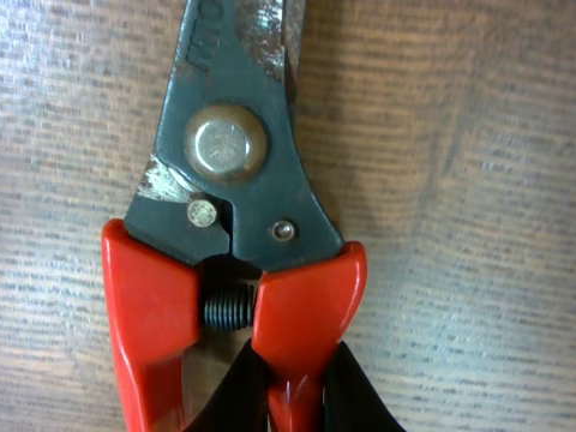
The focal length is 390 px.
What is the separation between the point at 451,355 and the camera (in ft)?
0.32

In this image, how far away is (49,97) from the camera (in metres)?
0.08

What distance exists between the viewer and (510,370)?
9.7 cm

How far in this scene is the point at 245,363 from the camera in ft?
0.25

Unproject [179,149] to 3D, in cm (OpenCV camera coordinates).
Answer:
(-1.9, -1.2, 6.9)

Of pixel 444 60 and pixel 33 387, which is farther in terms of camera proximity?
pixel 33 387

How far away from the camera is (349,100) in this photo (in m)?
0.08

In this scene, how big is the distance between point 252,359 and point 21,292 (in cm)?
6.0

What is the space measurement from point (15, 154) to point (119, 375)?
51mm

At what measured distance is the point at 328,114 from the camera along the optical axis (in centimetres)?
7.7

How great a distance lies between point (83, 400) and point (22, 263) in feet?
0.14

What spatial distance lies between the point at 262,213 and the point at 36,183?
0.167 feet

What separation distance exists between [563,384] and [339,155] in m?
0.09

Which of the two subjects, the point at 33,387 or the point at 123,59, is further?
the point at 33,387

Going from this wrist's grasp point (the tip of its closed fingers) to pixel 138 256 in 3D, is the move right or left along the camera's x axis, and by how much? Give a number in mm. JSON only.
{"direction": "left", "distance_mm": 31}

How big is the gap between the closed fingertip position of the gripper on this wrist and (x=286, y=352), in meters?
0.02

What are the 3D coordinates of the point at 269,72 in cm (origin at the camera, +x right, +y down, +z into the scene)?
(-0.3, -2.4, 6.6)

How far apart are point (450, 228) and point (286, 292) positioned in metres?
0.04

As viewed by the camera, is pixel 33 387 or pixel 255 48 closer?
pixel 255 48

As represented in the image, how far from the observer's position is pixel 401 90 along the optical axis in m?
0.07

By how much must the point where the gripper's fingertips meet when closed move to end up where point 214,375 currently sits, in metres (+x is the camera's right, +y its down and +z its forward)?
(-0.021, 0.006, 0.005)

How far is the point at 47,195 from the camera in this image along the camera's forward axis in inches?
3.35

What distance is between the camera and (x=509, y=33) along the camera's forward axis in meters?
0.07

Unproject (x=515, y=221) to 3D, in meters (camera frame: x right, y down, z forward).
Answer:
(0.050, 0.001, 0.083)
